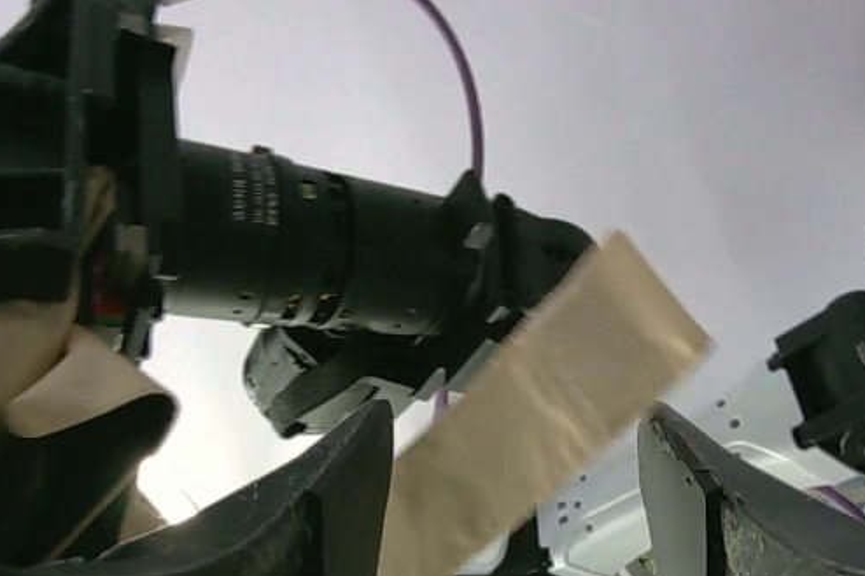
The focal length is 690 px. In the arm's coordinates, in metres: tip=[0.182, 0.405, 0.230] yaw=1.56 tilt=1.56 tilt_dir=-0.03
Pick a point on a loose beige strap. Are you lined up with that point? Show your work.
Loose beige strap: at (527, 377)
Spot straight below the gripper: (649, 380)
Offset right in the picture ≈ -0.001 m
Offset up in the picture ≈ -0.009 m
Picture right, in the arm's axes = (cos(yaw), sin(yaw)) = (cos(1.56), sin(1.56)) = (0.011, 1.000)
Picture up, in the arm's axes = (-sin(yaw), cos(yaw)) = (-1.000, 0.011)
Move = offset right × picture right + offset up × picture up = -0.001 × (0.011, 1.000) + (-0.009) × (-1.000, 0.011) = (0.009, -0.001) m
Target = tip + move = (0.182, 0.405) + (0.009, -0.001) = (0.191, 0.404) m
Length of the move = √(0.009² + (-0.001)²) = 0.009 m
Lined up (within 0.02 m)? 0.009 < 0.02, so yes
